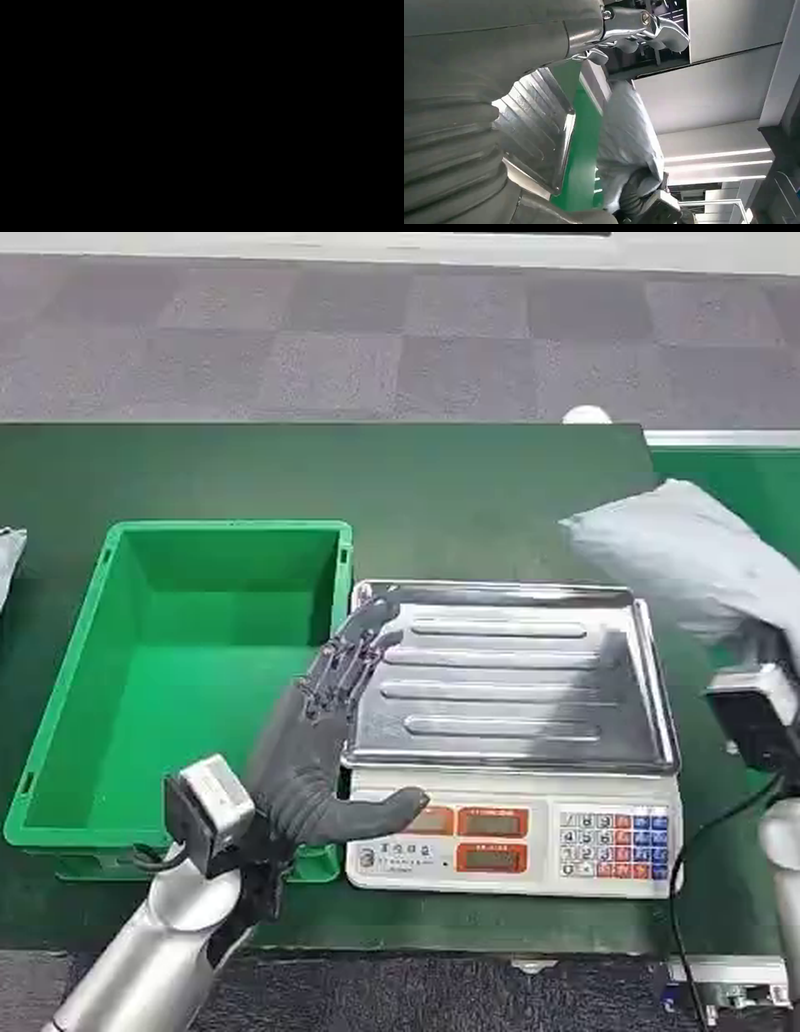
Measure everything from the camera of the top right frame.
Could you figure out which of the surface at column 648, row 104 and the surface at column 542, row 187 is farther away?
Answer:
The surface at column 648, row 104.
